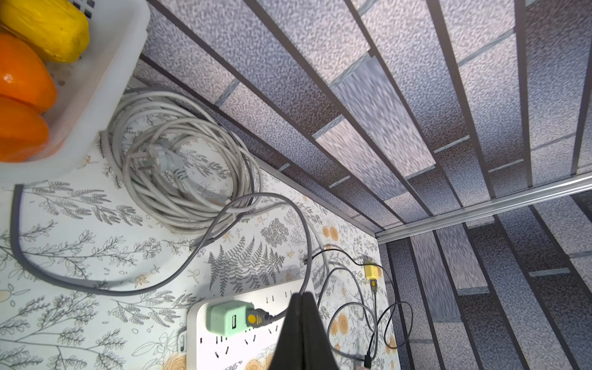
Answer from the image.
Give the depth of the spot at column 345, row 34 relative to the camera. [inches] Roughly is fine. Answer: 12in
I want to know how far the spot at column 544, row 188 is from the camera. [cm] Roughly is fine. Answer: 59cm
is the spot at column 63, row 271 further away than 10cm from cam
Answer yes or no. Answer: yes
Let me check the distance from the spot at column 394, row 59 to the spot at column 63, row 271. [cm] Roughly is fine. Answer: 49cm
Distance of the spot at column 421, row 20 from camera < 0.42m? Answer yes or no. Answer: yes
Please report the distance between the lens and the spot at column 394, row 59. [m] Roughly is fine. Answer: 0.33m
